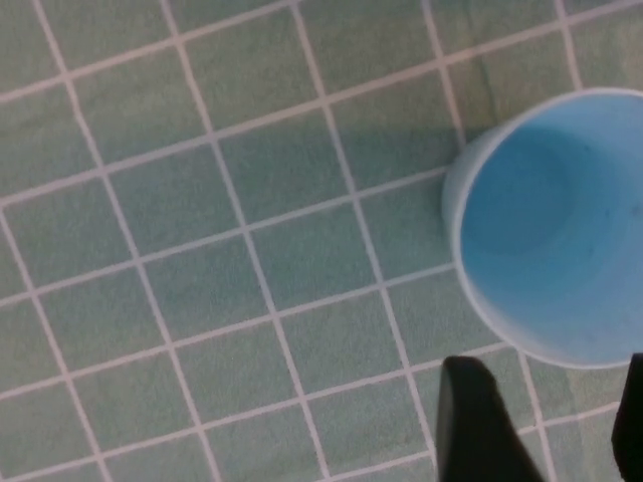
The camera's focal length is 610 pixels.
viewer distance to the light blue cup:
251 mm
